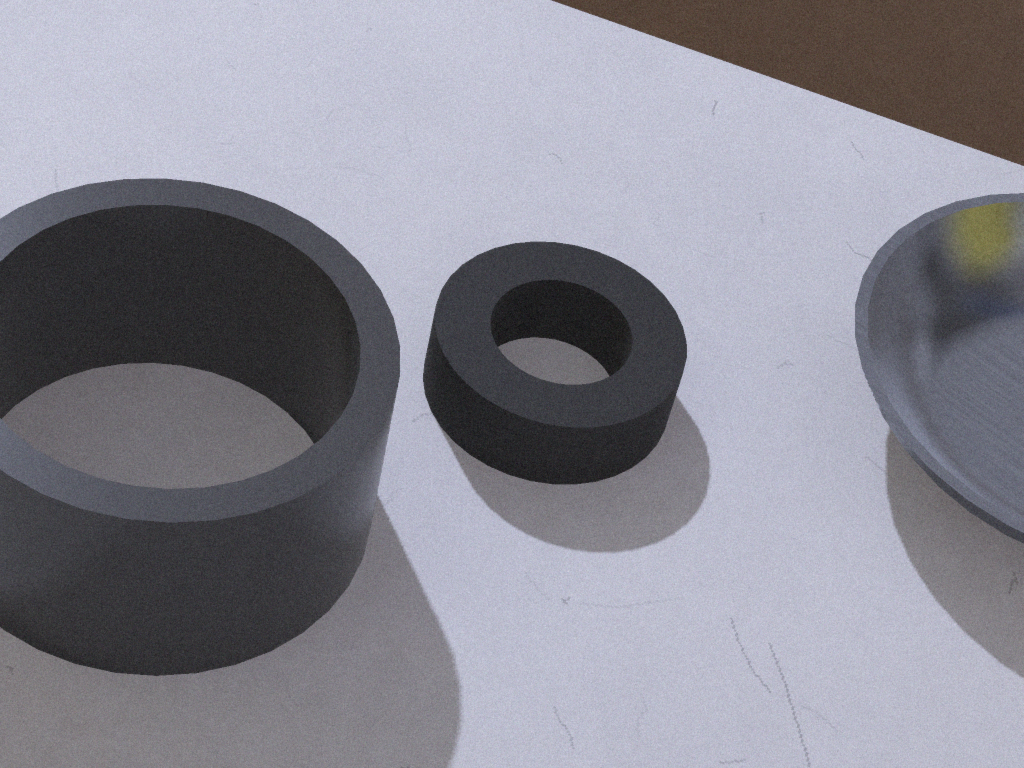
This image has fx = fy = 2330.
Query: what is distance of the surface at (228, 623) to the camera
Roughly is fine.
Result: approximately 45cm
Query: The surface at (2, 200) is how far from the camera? Roughly is fine.
Result: approximately 54cm
Query: Distance from the surface at (207, 650) to the surface at (2, 200)? Roughly is fine.
Result: approximately 14cm
Query: I need to know: is the surface at (145, 623) nearer the camera than the surface at (987, 367) is?
Result: yes
Query: Can you tell how far the surface at (207, 650) is from the camera? Roughly is fine.
Result: approximately 46cm
Query: Of the surface at (491, 381) and the surface at (111, 568), which one is farther from the camera?
Result: the surface at (491, 381)
